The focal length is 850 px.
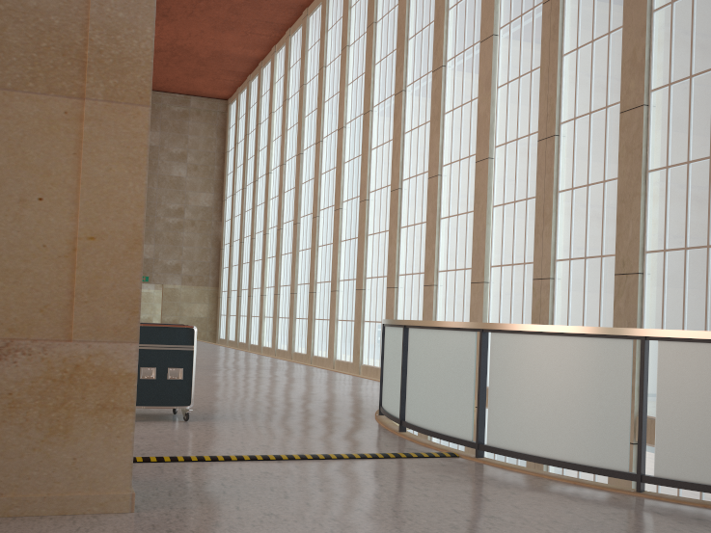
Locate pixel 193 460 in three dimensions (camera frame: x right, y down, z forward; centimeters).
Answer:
(-189, 226, 991)

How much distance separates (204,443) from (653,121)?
11.6 meters

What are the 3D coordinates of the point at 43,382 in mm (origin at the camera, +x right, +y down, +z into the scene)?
(-2600, 967, 7124)

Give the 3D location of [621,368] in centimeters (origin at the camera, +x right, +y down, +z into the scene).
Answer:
(292, 112, 929)

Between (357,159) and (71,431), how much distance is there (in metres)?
28.6

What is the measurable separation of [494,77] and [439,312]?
7365mm

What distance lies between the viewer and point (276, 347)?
45.4 metres

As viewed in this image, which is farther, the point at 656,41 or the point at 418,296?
the point at 418,296

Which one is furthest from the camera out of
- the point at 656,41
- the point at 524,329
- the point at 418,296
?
the point at 418,296

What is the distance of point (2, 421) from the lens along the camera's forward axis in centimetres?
701

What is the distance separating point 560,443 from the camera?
385 inches

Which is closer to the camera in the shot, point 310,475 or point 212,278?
point 310,475

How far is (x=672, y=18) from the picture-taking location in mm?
17258

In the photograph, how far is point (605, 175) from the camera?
62.5 ft

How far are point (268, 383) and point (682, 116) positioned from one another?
11.9 metres

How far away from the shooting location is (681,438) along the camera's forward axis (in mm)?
8773

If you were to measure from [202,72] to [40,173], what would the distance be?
50.5m

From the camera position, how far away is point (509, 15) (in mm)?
23713

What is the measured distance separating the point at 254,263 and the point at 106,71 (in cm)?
4461

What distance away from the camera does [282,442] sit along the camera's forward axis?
11699 millimetres

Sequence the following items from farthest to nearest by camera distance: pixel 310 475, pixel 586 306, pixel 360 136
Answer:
pixel 360 136 → pixel 586 306 → pixel 310 475

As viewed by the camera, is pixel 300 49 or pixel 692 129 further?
pixel 300 49

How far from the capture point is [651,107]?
698 inches
